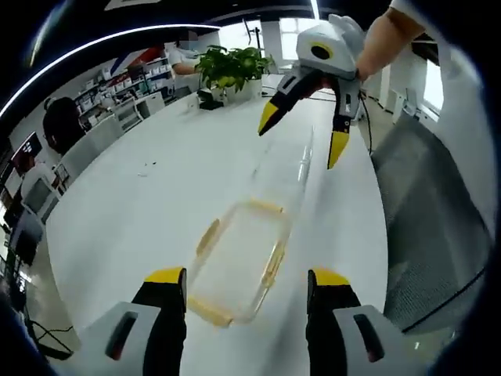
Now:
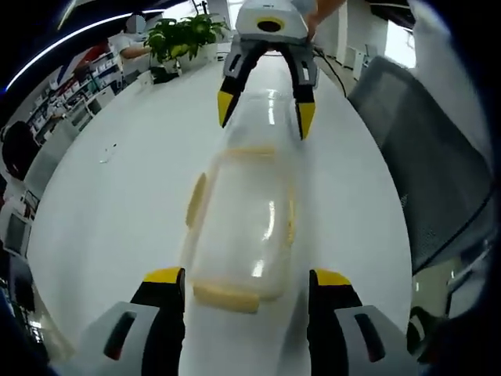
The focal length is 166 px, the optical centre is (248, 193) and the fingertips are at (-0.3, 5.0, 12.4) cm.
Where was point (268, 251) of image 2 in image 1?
[251, 287]
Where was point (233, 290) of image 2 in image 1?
[215, 308]
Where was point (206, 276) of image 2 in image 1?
[200, 294]
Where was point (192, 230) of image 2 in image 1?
[199, 258]
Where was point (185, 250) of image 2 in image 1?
[191, 270]
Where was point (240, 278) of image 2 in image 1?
[224, 301]
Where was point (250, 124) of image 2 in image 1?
[273, 178]
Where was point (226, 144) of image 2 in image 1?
[250, 189]
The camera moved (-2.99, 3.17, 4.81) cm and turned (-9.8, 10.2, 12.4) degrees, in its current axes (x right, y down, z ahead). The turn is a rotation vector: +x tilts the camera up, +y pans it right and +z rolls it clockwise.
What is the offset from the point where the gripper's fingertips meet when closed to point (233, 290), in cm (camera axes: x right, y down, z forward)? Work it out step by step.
In image 1: (215, 308)
Lens distortion: noticeable, but triangulation still works here
Without the rotation = (215, 308) rotated by (9.8, -10.2, -12.4) degrees = (210, 280)
Shift in x = 210 - 233 = -23 px
Pixels from centre = 210 - 248 = -38 px
Depth = (focal length * move right - pixels from centre * move ahead) / shift = (166 * (-2.99) - (-38) * 4.81) / (-23) = (-496.34 - (-182.78)) / (-23) = -313.56 / (-23) = 13.6 cm
Right of the camera: about -1.3 cm
Down from the camera: about 9.0 cm
From the fingertips = (right, down, depth) - fingertips = (-1.3, 9.0, 13.6) - (-0.3, 5.0, 12.4) = (-1.0, 4.0, 1.2) cm
If I closed now, would that point be between the fingertips? no
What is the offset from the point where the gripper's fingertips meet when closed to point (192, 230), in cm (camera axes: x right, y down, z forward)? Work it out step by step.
In image 1: (199, 258)
Lens distortion: too large to triangulate
Depth: about 18.0 cm
Right of the camera: about -6.4 cm
Down from the camera: about 4.2 cm
From the fingertips = (right, down, depth) - fingertips = (-6.4, 4.2, 18.0) - (-0.3, 5.0, 12.4) = (-6.1, -0.8, 5.6) cm
If I closed now, would that point be between the fingertips? no
